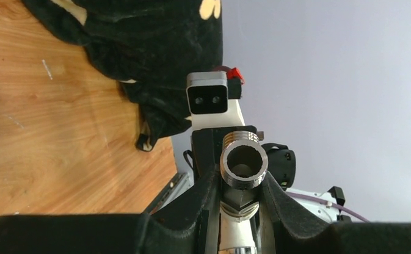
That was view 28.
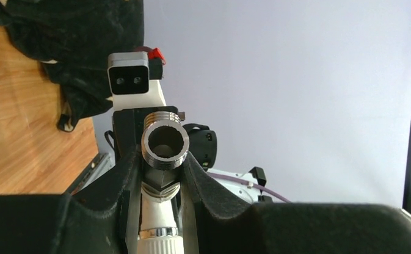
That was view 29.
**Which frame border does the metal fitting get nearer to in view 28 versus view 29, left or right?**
Right.

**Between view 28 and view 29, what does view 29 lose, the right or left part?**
Left.

